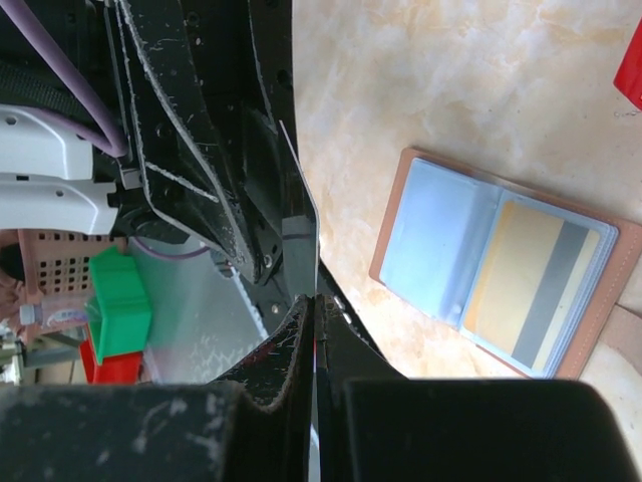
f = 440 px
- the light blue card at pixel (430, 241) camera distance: 29.0 cm
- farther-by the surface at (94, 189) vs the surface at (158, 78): 18.8 cm
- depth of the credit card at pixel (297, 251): 18.2 cm
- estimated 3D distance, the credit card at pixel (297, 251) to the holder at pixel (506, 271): 13.7 cm
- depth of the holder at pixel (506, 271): 25.0 cm
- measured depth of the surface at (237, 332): 52.1 cm
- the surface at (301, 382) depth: 7.7 cm
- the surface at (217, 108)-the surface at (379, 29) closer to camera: the surface at (217, 108)
